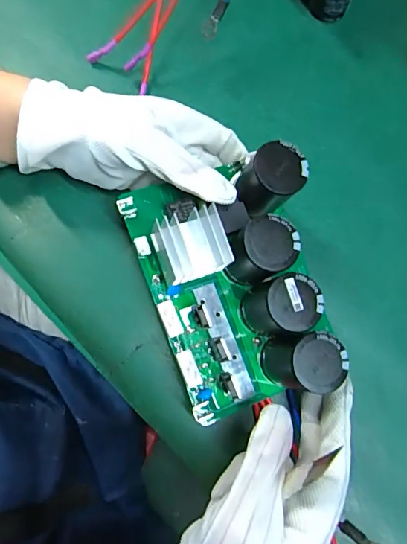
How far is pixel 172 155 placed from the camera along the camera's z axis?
25.7 centimetres

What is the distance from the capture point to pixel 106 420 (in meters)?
0.419

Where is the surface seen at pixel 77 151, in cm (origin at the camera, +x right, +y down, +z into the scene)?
(-7.9, -7.6, 26.5)

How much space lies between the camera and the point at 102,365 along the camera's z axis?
30.1cm

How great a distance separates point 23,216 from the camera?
313 millimetres

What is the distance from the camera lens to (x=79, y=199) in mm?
320

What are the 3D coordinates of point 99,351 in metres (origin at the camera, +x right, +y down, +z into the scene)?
(-0.074, 0.057, 0.301)

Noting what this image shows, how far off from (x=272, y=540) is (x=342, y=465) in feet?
0.181

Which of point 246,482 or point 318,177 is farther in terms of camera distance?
point 318,177

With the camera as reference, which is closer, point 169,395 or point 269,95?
point 169,395

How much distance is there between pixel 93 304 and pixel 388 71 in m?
0.302

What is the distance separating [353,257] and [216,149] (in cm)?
13.0

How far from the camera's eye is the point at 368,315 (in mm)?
314

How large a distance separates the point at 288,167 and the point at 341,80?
0.466 feet

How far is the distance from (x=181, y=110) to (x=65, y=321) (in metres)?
0.167

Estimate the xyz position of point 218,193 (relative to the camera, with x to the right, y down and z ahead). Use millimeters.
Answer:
(9, -48, 260)

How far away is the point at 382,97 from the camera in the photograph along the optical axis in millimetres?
343

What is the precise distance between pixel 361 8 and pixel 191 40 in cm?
14.7

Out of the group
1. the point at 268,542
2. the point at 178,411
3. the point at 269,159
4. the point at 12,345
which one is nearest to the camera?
the point at 268,542

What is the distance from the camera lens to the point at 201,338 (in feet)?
0.908

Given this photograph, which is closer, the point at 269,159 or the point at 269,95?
the point at 269,159

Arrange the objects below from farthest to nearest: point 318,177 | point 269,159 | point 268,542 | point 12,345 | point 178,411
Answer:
1. point 12,345
2. point 318,177
3. point 178,411
4. point 269,159
5. point 268,542

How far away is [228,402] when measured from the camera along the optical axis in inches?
10.75
